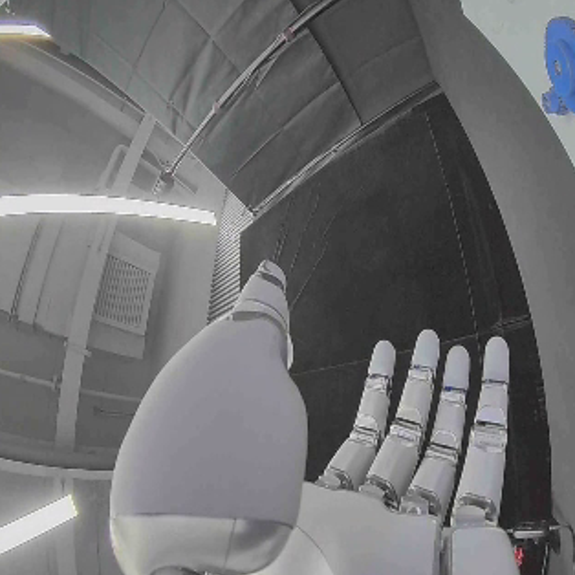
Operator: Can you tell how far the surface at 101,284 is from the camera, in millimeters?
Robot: ~1938 mm
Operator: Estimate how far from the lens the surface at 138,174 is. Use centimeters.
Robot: ~252.3 cm
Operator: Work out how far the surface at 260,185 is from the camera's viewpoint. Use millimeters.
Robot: ~1548 mm
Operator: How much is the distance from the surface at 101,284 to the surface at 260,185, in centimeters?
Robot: ~160.7 cm
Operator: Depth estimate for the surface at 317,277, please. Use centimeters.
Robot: ~105.2 cm
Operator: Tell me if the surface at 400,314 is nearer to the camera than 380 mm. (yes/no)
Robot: No
